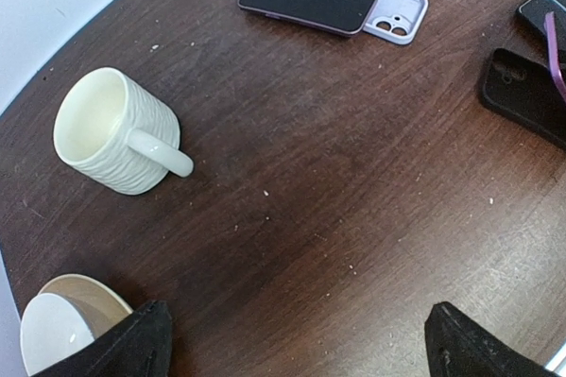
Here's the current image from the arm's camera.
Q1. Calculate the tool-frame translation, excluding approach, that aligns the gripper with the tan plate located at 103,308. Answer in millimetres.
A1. left by 177, then down by 132

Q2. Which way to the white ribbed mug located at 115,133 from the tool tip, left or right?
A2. left

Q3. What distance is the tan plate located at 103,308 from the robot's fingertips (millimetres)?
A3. 238

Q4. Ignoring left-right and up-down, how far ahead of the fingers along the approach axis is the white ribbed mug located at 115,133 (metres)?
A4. 0.140

